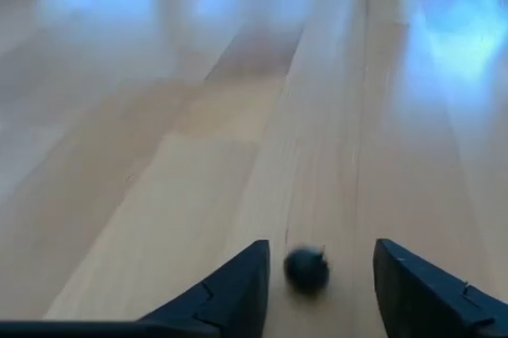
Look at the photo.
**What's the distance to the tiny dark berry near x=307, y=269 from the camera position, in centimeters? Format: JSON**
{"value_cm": 11}

